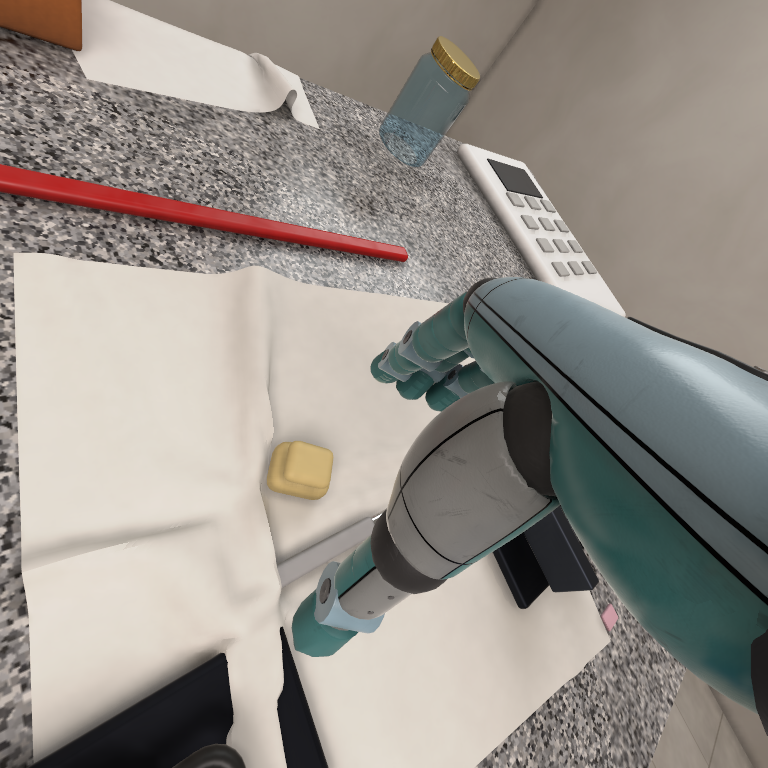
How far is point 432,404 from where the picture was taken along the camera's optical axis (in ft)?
0.806

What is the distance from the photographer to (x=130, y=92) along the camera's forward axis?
0.419 metres

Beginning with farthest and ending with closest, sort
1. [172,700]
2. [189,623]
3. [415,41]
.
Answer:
1. [415,41]
2. [189,623]
3. [172,700]

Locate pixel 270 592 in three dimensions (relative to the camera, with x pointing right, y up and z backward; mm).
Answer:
(-77, -142, -268)

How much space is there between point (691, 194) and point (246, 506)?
6.402 feet

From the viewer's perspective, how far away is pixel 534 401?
0.085 meters

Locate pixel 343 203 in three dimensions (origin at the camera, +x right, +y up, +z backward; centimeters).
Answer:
(-5.6, 25.0, -54.2)

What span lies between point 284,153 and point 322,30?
151.3cm

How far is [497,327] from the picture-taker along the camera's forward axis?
0.361 feet

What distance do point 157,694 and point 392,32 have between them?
221.8 cm

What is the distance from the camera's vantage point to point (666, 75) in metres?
1.509

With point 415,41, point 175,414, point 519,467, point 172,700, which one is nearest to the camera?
point 519,467

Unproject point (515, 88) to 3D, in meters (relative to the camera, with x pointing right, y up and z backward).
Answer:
(0.651, 1.463, -1.941)

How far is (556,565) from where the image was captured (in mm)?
384

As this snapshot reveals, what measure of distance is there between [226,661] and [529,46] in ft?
8.295

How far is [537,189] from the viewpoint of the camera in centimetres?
94.9

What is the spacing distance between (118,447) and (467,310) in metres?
0.259

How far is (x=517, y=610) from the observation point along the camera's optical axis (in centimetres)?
39.6

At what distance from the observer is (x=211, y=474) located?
0.963ft

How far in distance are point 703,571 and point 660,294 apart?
197.2 cm

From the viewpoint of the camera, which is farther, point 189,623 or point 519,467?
point 189,623

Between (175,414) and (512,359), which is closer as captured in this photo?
(512,359)

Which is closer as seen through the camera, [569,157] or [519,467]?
[519,467]
